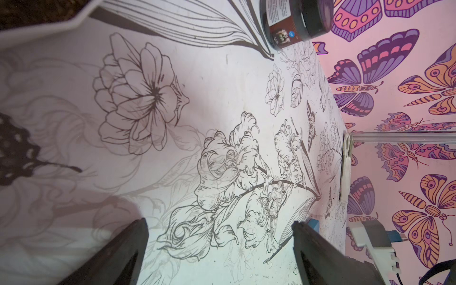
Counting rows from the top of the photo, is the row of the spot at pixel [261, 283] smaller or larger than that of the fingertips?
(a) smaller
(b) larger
b

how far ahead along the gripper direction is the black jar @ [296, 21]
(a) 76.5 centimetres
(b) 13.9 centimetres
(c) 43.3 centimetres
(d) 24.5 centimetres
b

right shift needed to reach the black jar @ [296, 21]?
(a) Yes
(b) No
a

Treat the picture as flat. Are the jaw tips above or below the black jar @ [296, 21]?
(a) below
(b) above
a

